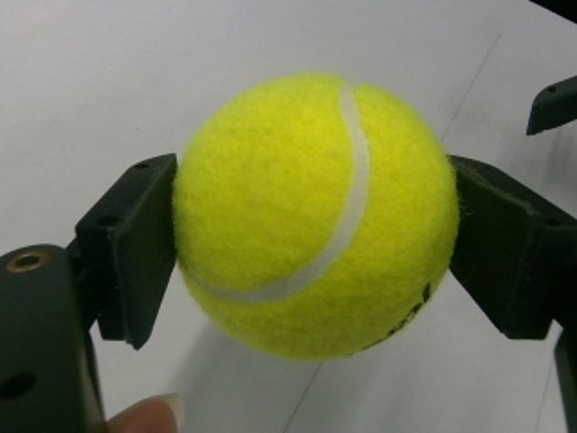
1. i wonder if the tennis ball is wider than 3 cm
(Y/N)
Y
